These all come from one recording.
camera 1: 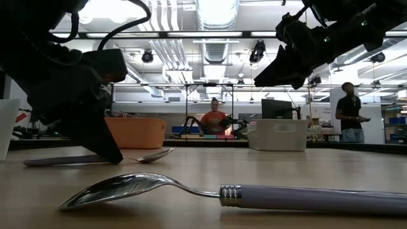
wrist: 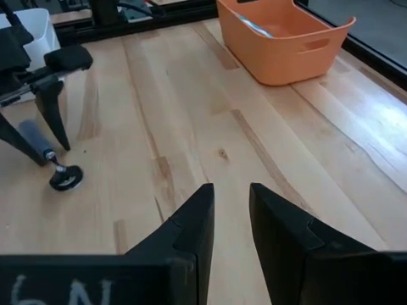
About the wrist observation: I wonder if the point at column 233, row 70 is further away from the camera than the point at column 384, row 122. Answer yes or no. Yes
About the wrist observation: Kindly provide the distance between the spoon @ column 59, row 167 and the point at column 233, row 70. Approximately 11.0in
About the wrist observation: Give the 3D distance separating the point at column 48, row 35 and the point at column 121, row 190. Approximately 10.8in
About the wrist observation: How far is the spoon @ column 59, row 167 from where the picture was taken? Approximately 11.5in
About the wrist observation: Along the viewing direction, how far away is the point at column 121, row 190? Approximately 11.3in
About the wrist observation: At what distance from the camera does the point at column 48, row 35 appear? Approximately 15.7in
